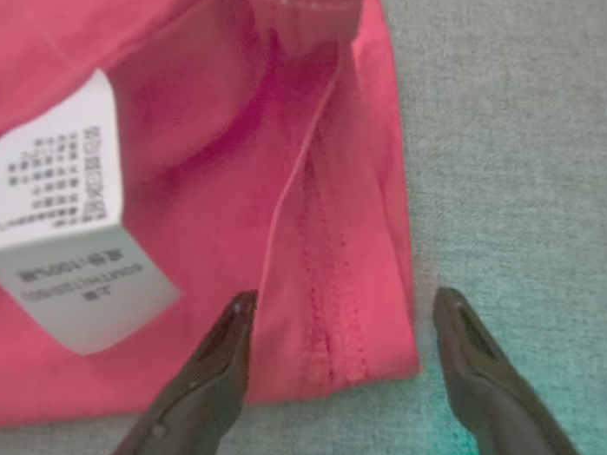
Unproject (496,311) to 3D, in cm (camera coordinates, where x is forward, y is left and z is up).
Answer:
(9.9, -4.7, -2.0)

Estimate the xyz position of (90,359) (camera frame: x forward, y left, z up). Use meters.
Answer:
(0.101, 0.050, -0.031)

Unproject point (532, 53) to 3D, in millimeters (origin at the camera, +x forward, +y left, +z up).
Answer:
(130, -70, 53)

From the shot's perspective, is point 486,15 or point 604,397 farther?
point 486,15

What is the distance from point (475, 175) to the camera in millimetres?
113

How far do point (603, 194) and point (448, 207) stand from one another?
0.144 ft

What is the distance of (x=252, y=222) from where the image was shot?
11.0 cm

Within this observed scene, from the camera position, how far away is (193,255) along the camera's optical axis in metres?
0.109

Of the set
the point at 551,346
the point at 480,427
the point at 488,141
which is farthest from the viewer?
the point at 488,141

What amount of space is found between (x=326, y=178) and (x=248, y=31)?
3.6 cm

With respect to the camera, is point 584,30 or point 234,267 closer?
point 234,267

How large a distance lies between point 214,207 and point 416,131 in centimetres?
5.8

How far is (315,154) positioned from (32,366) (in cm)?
8.3

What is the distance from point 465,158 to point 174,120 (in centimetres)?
7.4

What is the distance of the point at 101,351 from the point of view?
101 mm

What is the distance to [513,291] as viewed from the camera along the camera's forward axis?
101mm

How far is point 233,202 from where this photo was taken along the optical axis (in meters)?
0.112

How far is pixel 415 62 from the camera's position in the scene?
0.423 ft

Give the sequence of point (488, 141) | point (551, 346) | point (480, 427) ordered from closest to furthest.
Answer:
point (480, 427)
point (551, 346)
point (488, 141)

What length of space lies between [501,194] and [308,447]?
8.0 cm

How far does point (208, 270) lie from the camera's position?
108 millimetres

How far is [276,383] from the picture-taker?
0.307 feet
